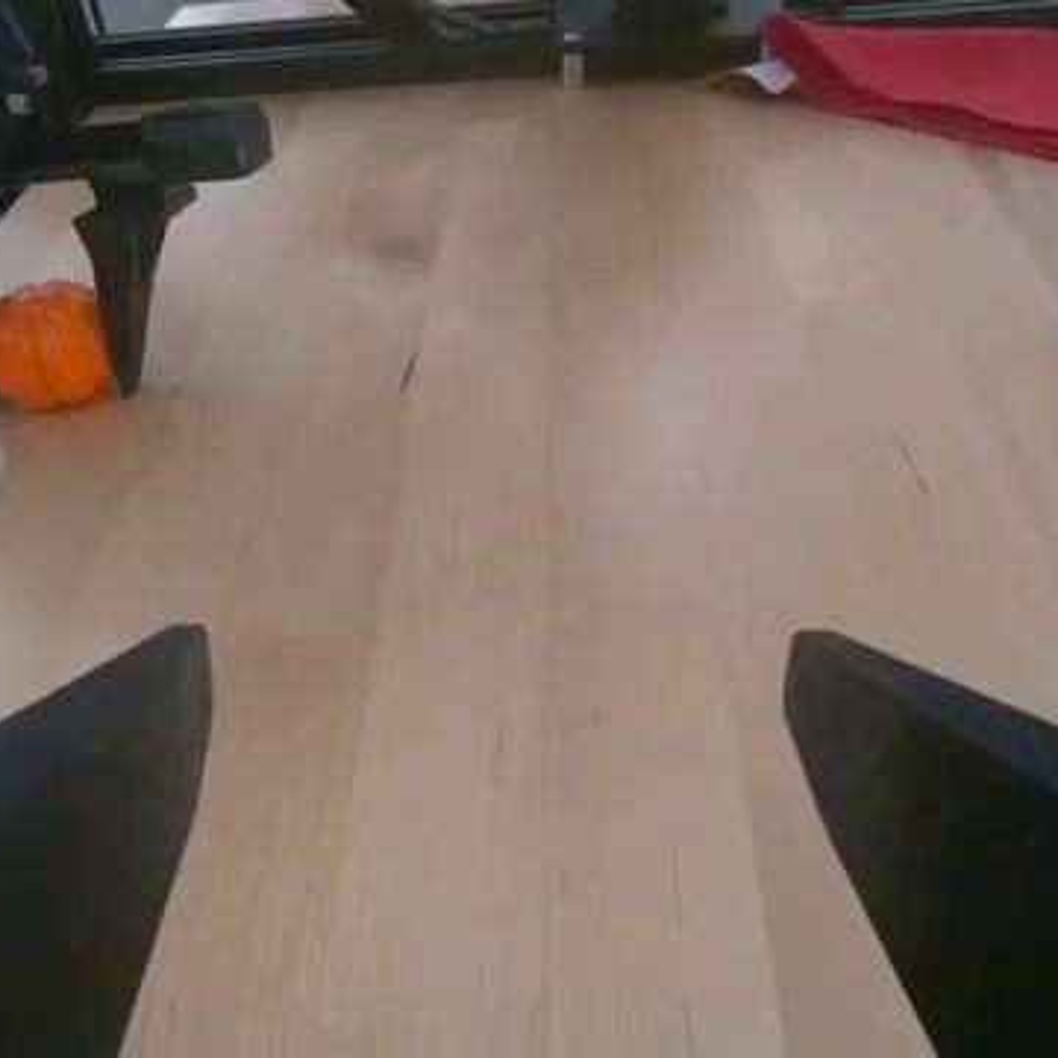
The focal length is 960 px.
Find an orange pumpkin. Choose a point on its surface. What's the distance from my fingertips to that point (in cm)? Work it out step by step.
Where the fingertips would meet: pixel (515, 690), depth ≈ 10.9 cm
Orange pumpkin: pixel (42, 333), depth ≈ 34.9 cm
Forward = object depth − fingertip depth = 34.9 − 10.9 = 24.0 cm
Right of the fingertips ≈ -15.0 cm
Down from the fingertips ≈ -8.9 cm
Straight-line distance = √(forward² + right² + down²) = √(24.0² + (-15.0)² + (-8.9)²) = 29.7 cm
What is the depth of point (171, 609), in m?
0.285
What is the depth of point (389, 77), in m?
0.561
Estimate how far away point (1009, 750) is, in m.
0.074
